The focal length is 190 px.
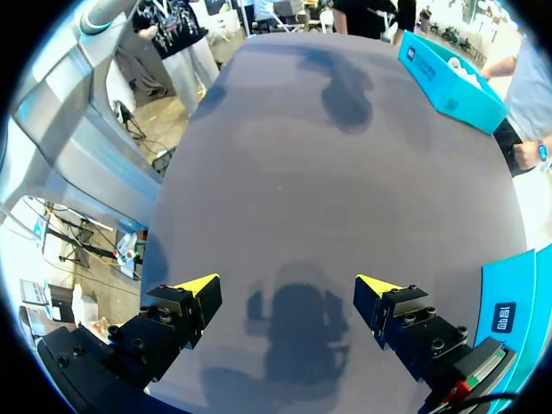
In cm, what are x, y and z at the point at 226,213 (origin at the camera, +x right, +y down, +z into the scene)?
(-7.8, 1.0, 28.7)

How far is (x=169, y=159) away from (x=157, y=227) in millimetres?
829

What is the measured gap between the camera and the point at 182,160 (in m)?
0.348

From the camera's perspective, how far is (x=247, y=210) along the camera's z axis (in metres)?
0.284

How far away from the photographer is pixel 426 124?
30.2 centimetres

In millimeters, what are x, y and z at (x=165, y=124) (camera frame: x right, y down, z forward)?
(-1250, -920, 1677)

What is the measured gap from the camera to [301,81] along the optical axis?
39.6 centimetres

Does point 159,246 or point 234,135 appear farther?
point 234,135

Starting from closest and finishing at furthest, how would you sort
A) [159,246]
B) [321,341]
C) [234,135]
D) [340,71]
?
[321,341] < [159,246] < [234,135] < [340,71]

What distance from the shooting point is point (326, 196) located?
0.273 metres

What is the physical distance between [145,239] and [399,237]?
1038mm

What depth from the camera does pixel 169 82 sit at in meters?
1.820

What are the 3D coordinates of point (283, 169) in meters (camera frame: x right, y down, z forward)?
(0.012, -0.061, 0.301)

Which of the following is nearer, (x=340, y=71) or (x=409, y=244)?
(x=409, y=244)

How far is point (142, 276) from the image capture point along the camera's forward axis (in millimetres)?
267

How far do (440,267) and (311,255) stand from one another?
0.716 feet

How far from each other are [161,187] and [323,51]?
653 mm

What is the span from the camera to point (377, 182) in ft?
0.882

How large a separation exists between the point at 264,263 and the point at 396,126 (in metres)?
0.368

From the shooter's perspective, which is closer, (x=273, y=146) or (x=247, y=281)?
(x=247, y=281)

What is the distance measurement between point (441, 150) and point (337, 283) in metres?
0.356

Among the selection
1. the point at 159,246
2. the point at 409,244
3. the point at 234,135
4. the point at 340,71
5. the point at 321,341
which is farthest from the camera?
the point at 340,71

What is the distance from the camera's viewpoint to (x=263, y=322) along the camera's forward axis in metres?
0.220
